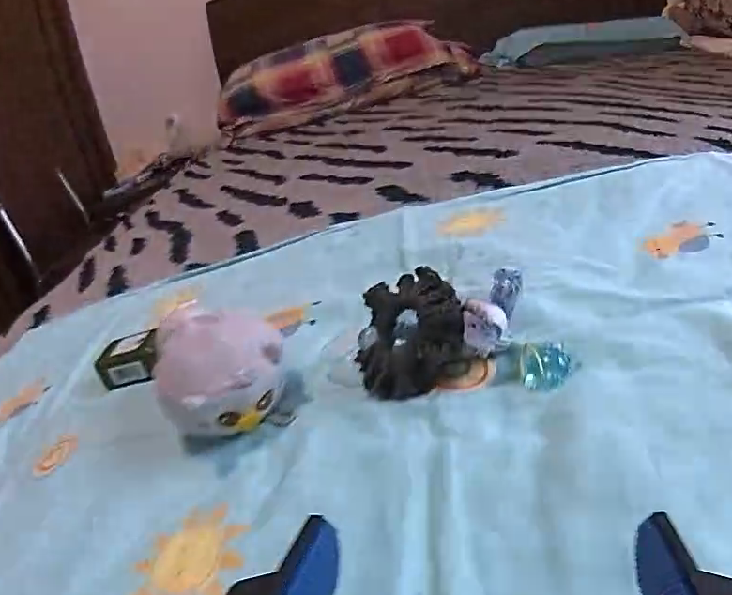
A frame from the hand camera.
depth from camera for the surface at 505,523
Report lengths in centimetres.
19.3 centimetres
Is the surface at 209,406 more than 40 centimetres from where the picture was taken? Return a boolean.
false
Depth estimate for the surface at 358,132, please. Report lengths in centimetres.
116.5 centimetres
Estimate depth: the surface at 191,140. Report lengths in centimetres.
198.9 centimetres
